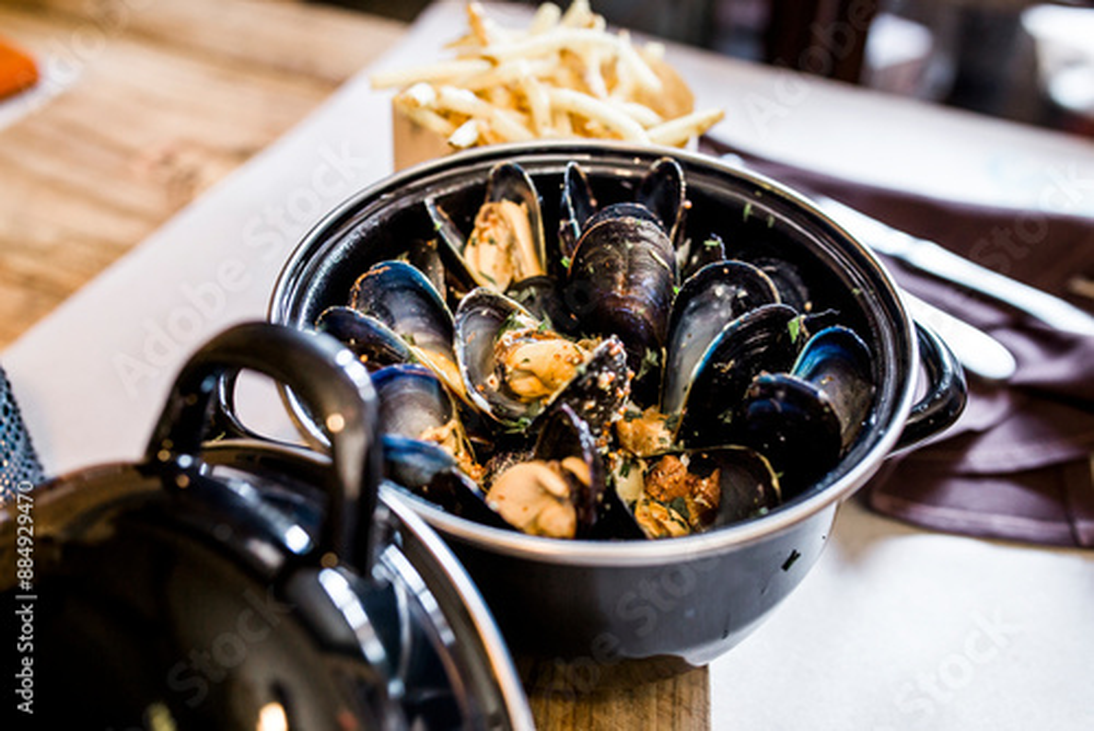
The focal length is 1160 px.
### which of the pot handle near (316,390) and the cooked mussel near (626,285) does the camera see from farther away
The cooked mussel.

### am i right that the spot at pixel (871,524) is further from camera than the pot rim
Yep.

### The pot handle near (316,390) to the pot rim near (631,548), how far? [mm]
Roughly 85 millimeters.

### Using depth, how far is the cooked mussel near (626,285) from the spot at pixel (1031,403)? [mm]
Roughly 194 millimeters.

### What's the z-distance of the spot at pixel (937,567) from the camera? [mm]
Roughly 417 millimeters.

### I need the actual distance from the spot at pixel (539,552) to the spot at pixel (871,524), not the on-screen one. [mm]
Roughly 195 millimeters.

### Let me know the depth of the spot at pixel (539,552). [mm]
Roughly 279 millimeters.

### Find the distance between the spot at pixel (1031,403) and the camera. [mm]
Roughly 461 millimeters.

